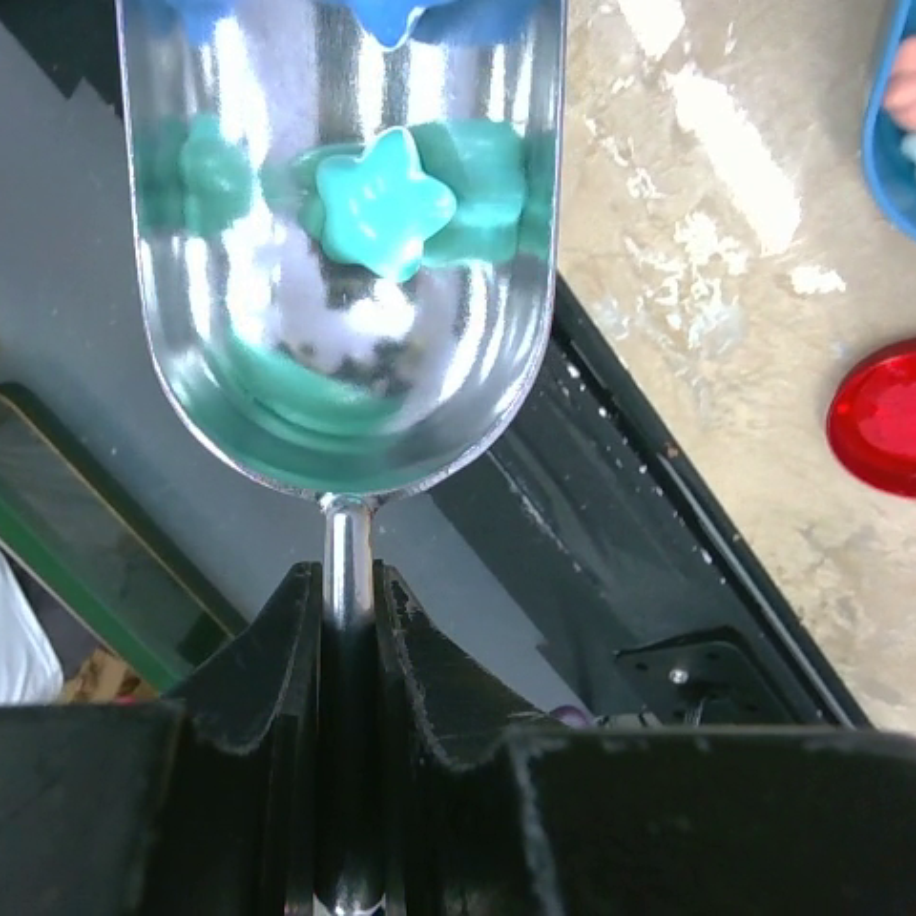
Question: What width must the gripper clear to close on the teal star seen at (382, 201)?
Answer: around 1.8cm

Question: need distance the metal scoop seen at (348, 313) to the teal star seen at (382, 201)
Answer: around 1.7cm

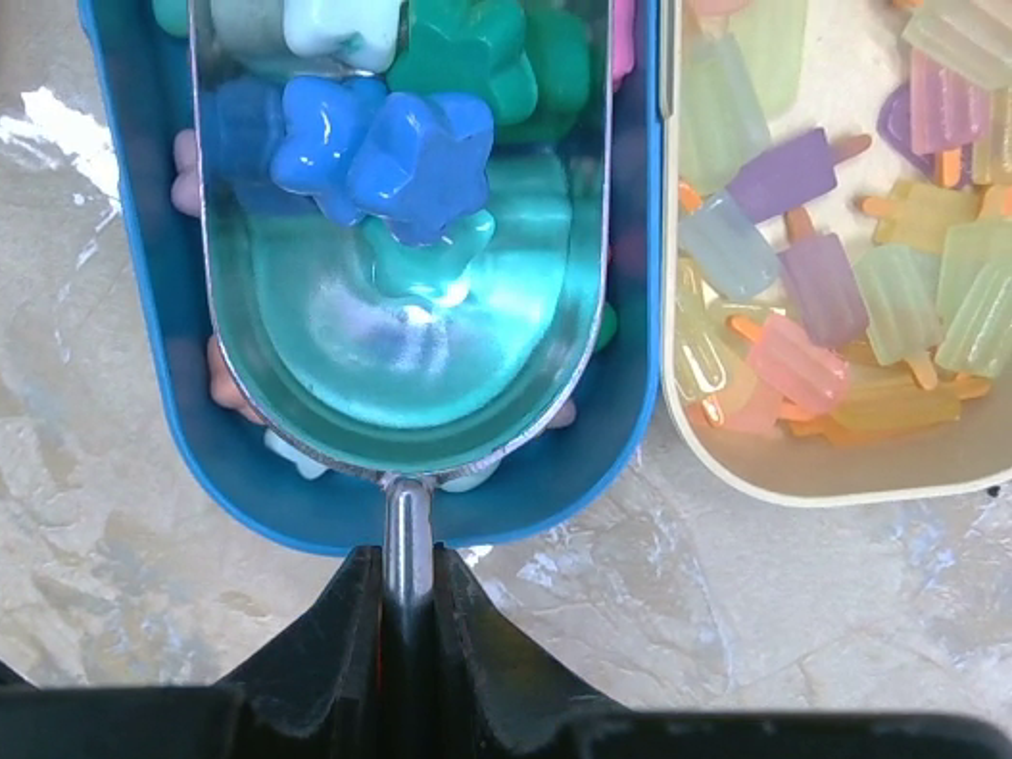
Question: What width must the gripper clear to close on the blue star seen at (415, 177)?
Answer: around 1.9cm

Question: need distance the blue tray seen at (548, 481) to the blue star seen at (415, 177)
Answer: around 8.7cm

